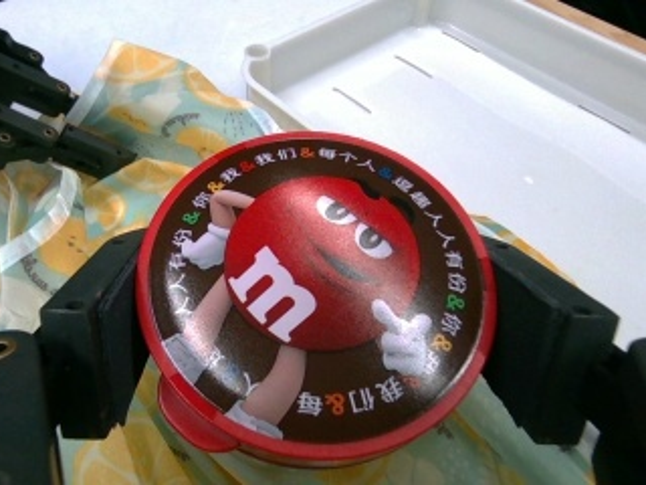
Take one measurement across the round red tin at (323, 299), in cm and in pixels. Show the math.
True span ≈ 6.8 cm
Edges: (138, 299), (493, 299)
Span in pixels = 493 - 138 = 355 px
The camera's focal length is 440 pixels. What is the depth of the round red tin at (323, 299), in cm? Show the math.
Distance = focal length × true span / span in pixels = 440 × 6.8 / 355 = 8.4 cm
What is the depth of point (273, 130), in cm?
20.1
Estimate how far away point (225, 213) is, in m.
0.092
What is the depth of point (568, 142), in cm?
27.4
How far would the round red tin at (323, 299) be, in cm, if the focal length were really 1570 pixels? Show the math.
Distance = focal length × true span / span in pixels = 1570 × 6.8 / 355 = 30.1 cm
